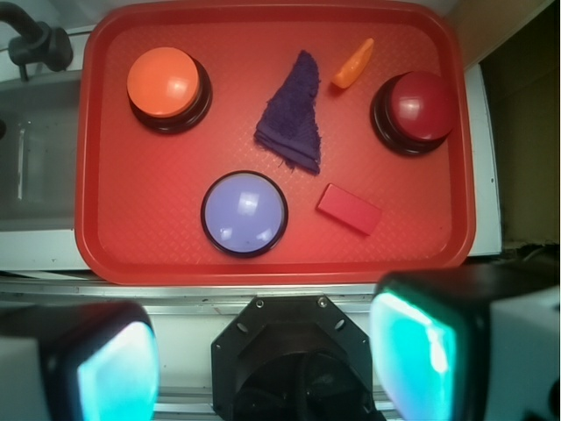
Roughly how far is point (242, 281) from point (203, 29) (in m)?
0.272

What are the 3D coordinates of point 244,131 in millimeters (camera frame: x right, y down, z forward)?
(-22, -87, 300)

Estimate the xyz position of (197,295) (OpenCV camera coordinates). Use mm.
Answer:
(-69, 81, 290)

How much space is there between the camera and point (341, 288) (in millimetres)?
289

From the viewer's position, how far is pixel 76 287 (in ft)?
0.944

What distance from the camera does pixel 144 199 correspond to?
0.294 metres

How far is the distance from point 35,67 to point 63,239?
19.9 cm

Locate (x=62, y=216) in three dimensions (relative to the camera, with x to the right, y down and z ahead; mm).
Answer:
(-214, 2, 292)

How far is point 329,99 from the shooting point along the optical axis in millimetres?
304

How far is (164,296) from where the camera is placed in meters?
0.289

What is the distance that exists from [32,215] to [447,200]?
44.5cm

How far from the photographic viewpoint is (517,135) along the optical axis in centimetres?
29.2

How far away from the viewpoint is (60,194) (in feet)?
0.962

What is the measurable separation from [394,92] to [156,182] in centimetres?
25.3

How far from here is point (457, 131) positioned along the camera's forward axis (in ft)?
0.968

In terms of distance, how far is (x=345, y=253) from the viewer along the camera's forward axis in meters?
0.297

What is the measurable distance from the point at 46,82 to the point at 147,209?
7.40 inches

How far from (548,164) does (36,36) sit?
0.524 metres
